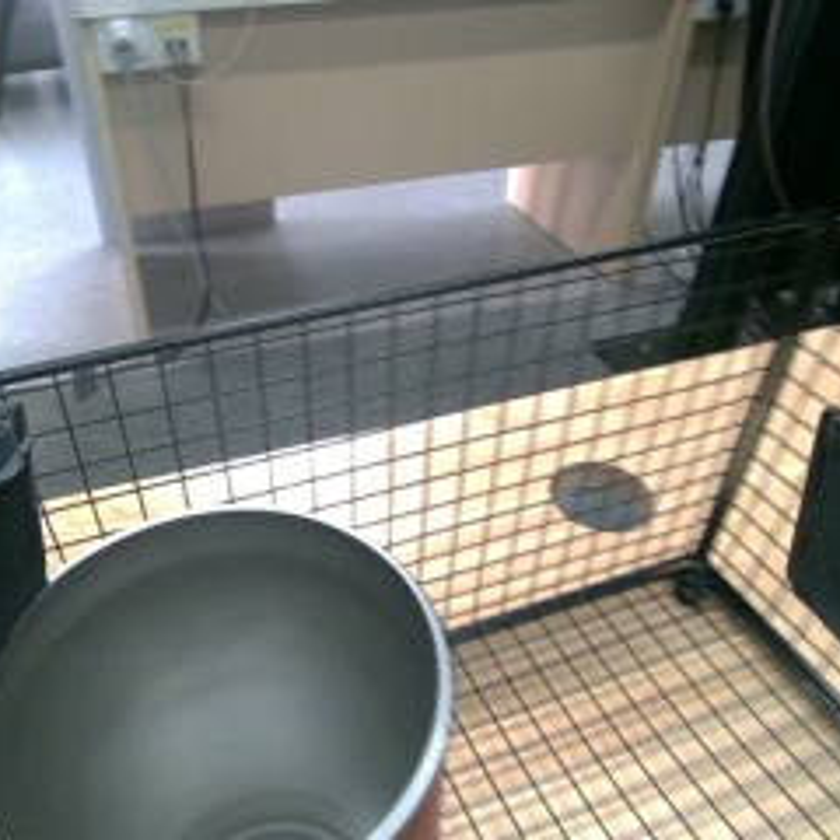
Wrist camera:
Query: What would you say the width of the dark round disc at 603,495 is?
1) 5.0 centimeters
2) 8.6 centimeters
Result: 1) 5.0 centimeters
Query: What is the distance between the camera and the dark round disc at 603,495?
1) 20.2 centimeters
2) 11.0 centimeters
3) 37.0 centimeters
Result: 3) 37.0 centimeters
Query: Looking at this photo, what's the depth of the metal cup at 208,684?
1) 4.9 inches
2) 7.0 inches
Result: 2) 7.0 inches
